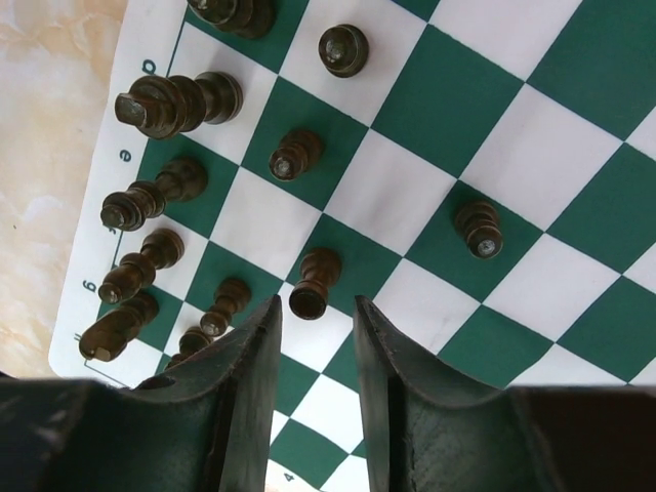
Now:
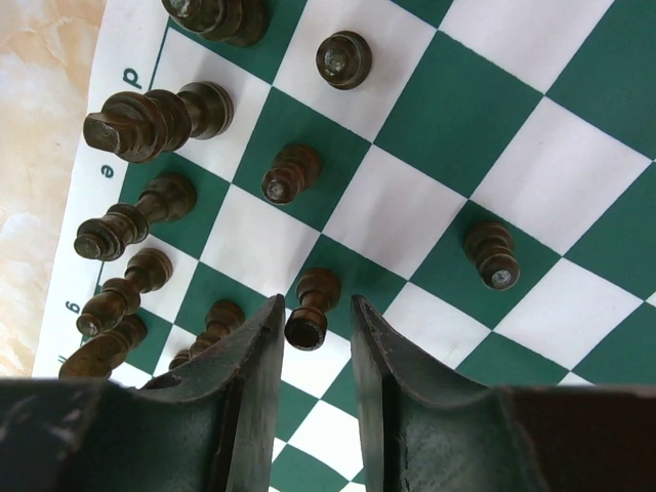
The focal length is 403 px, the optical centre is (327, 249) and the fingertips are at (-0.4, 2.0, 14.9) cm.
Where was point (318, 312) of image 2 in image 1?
[319, 284]
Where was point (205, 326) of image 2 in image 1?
[214, 301]
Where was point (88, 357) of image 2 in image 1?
[106, 328]
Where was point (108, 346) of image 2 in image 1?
[124, 320]
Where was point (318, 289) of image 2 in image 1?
[320, 266]
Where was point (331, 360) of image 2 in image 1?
[332, 333]
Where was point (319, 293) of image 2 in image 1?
[321, 269]
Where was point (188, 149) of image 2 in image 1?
[200, 134]
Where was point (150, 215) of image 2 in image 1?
[166, 192]
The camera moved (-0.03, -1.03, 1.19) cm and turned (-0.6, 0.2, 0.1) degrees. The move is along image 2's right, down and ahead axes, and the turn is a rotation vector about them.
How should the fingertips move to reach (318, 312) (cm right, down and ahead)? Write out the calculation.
Match in image 1: (319, 284)
Lens distortion: small
Without the rotation = (319, 284) rotated by (0.6, -0.2, -0.1) degrees = (318, 280)
Disparity in y = 280 − 312 = -32 px
Pixels from centre = 280 − 249 = 31 px
Depth = (focal length × move down − pixels from centre × move ahead) ÷ disparity = (403 × (-1.03) − 31 × 1.19) ÷ (-32) = (-415.09 − 36.89) ÷ (-32) = -451.98 ÷ (-32) = 14.1 cm
Right of the camera = (x − centre x) × depth ÷ focal length = (318 − 327) × 14.1 ÷ 403 = -0.3 cm
Down from the camera = (y − centre y) × depth ÷ focal length = (312 − 249) × 14.1 ÷ 403 = 2.2 cm
Offset = (right, down, depth) − fingertips = (-0.3, 2.2, 14.1) − (-0.4, 2.0, 14.9) = (0.1, 0.2, -0.8) cm
Would the fingertips close on that exact spot? yes
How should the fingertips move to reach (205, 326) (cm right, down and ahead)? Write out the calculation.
Match in image 1: (214, 301)
Lens distortion: small
Without the rotation = (214, 301) rotated by (0.6, -0.2, -0.1) degrees = (213, 297)
Disparity in y = 297 − 326 = -29 px
Pixels from centre = 297 − 249 = 48 px
Depth = (focal length × move down − pixels from centre × move ahead) ÷ disparity = (403 × (-1.03) − 48 × 1.19) ÷ (-29) = (-415.09 − 57.12) ÷ (-29) = -472.21 ÷ (-29) = 16.3 cm
Right of the camera = (x − centre x) × depth ÷ focal length = (205 − 327) × 16.3 ÷ 403 = -4.9 cm
Down from the camera = (y − centre y) × depth ÷ focal length = (326 − 249) × 16.3 ÷ 403 = 3.1 cm
Offset = (right, down, depth) − fingertips = (-4.9, 3.1, 16.3) − (-0.4, 2.0, 14.9) = (-4.5, 1.1, 1.4) cm
Would the fingertips close on that exact spot? no
